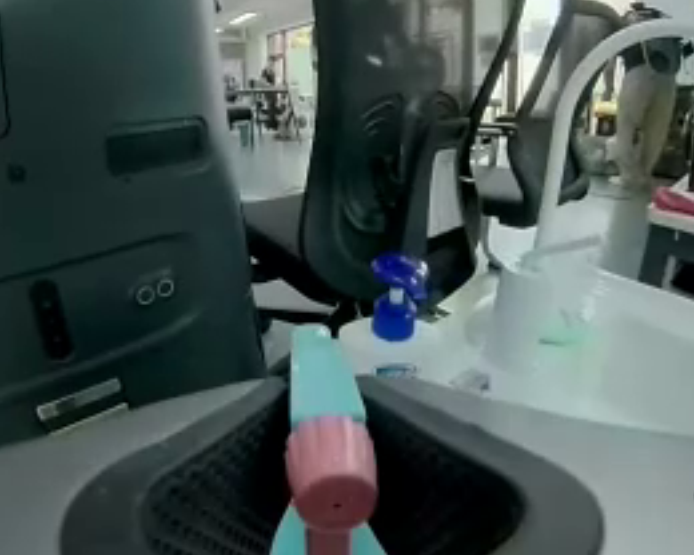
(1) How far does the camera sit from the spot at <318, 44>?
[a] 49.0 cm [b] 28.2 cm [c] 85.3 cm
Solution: a
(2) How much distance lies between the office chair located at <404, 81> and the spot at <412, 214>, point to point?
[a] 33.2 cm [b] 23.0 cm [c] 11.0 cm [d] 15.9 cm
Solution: b
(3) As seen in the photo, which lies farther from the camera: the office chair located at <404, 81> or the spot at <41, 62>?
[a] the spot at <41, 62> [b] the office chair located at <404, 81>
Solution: b
